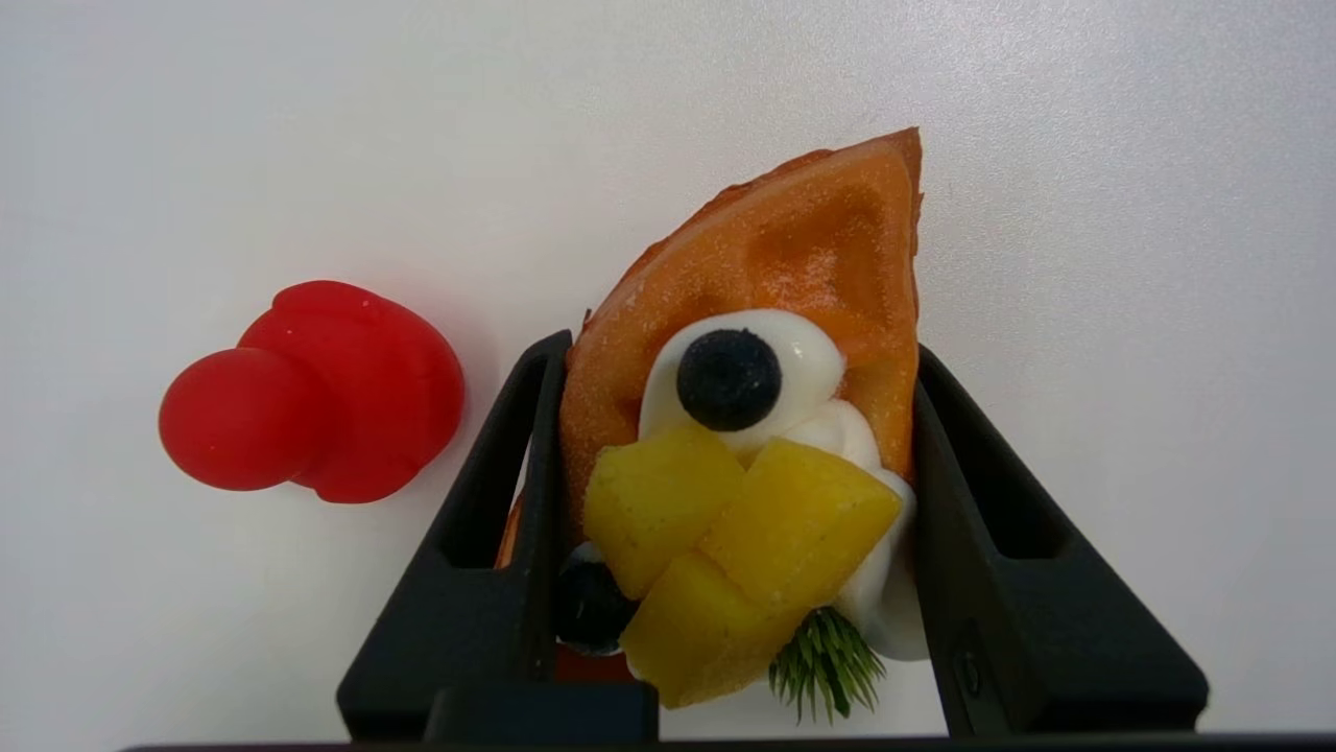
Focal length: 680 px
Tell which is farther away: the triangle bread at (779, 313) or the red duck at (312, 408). The red duck, I'd say.
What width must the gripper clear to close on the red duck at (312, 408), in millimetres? Maybe 46 millimetres.
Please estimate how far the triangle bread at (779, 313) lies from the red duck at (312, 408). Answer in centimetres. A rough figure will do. Roughly 9 centimetres.
